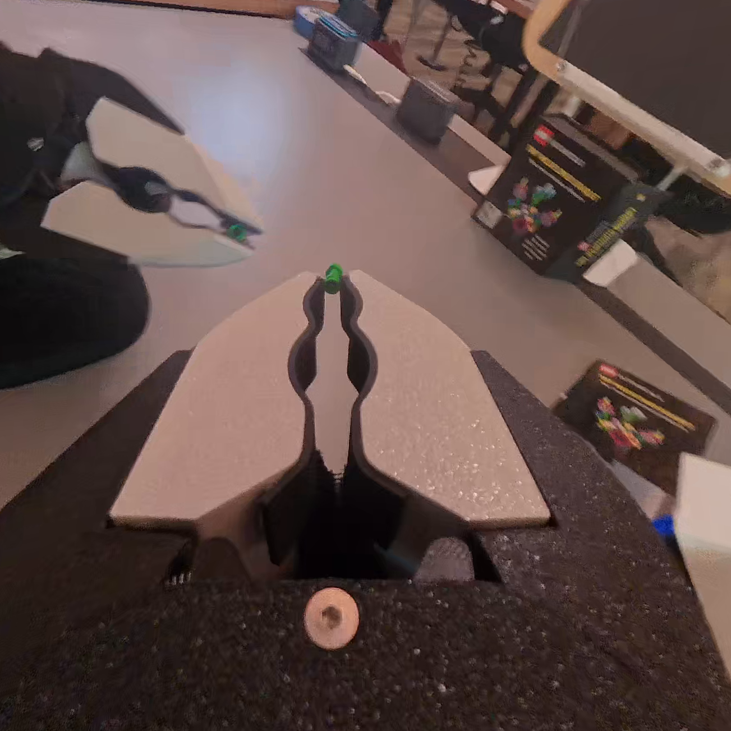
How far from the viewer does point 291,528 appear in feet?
0.255

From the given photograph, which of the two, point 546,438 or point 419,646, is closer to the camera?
point 419,646

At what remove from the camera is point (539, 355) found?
43.5cm

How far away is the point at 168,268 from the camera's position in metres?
0.330

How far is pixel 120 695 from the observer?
0.156 feet

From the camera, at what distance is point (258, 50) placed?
23.71 inches

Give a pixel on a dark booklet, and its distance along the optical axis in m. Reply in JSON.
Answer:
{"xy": [632, 423], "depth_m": 0.391}

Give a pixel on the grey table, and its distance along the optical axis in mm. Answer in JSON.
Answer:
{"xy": [267, 117], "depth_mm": 507}

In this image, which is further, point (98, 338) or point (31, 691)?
point (98, 338)

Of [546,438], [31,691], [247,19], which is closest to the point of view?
[31,691]

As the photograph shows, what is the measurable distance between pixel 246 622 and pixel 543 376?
40.5 centimetres

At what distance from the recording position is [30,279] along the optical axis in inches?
10.66

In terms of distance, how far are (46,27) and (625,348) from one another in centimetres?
73.2

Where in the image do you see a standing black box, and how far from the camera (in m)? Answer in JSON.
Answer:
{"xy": [559, 199], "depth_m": 0.465}

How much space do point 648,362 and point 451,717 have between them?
531 millimetres

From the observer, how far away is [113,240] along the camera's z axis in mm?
192

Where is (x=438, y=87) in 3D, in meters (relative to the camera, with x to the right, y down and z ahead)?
(0.103, -0.394, 0.593)

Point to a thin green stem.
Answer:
(332,286)

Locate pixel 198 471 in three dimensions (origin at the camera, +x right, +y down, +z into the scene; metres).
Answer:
(-0.026, 0.016, 0.072)

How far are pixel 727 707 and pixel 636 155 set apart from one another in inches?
87.49

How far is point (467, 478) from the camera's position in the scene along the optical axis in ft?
0.244
